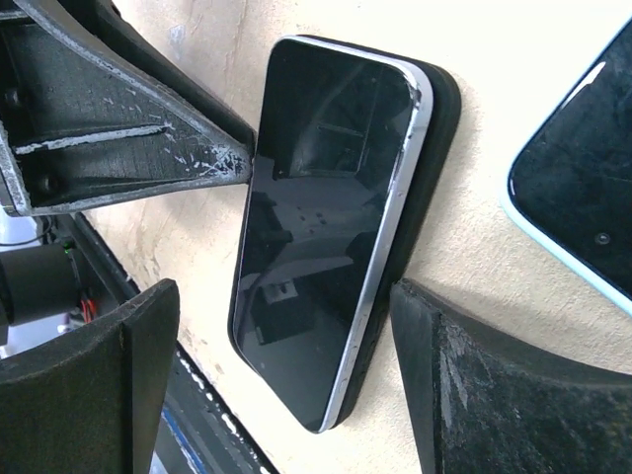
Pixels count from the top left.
the phone case at pixel column 442, row 108 range from camera: 12.6cm
camera depth of the surface at column 209, row 423: 26.9cm
farther from viewpoint the surface at column 531, row 56 vs the surface at column 35, row 393: the surface at column 531, row 56
distance between the surface at column 531, row 56 and the phone case at pixel column 442, row 108: 2.5cm
range to the surface at column 337, row 168: 14.2cm
camera-nearest of the surface at column 433, row 349 and the surface at column 433, row 150: the surface at column 433, row 349
the surface at column 76, row 119 camera depth: 14.5cm
line length the surface at column 35, row 393 to the surface at column 76, row 119: 11.3cm
